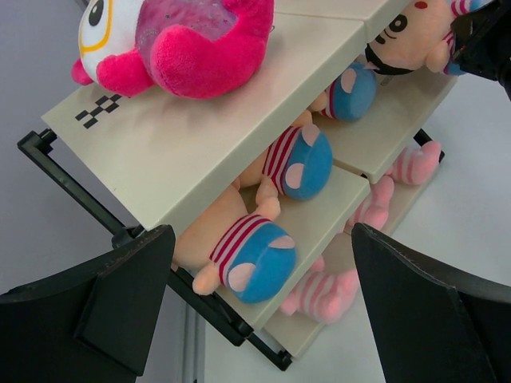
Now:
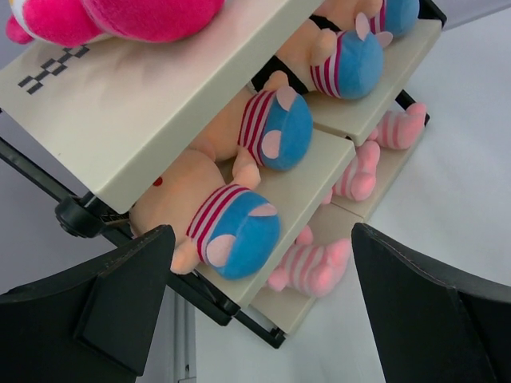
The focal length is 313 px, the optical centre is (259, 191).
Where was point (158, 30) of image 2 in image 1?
[207, 92]
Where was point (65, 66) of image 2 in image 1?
[117, 105]
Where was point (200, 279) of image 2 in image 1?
[217, 300]
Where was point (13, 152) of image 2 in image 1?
[64, 175]
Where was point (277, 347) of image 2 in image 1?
[284, 369]
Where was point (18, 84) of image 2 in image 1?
[75, 117]
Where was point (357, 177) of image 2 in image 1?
[370, 210]
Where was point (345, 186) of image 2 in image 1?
[358, 217]
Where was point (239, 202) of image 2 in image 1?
[260, 233]
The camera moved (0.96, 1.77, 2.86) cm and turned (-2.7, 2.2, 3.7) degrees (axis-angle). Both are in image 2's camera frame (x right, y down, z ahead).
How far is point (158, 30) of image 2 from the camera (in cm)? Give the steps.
Match in image 1: (207, 92)
Lens distortion: small
Corrected for the turn = (207, 92) rotated by (2.7, -2.2, -3.7) degrees = (187, 79)
Disparity in y = 79 - 30 = 49 px
Pixels from centre = 79 - 191 = -112 px
Depth = (focal length * move down - pixels from centre * move ahead) / disparity = (313 * 1.77 - (-112) * 2.86) / 49 = (554.01 - (-320.32)) / 49 = 874.33 / 49 = 17.8 cm
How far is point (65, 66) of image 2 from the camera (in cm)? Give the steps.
Match in image 1: (117, 105)
Lens distortion: small
Corrected for the turn = (117, 105) rotated by (2.7, -2.2, -3.7) degrees = (94, 97)
Disparity in y = 97 - 66 = 31 px
Pixels from centre = 97 - 191 = -94 px
Depth = (focal length * move down - pixels from centre * move ahead) / disparity = (313 * 1.77 - (-94) * 2.86) / 31 = (554.01 - (-268.84)) / 31 = 822.85 / 31 = 26.5 cm
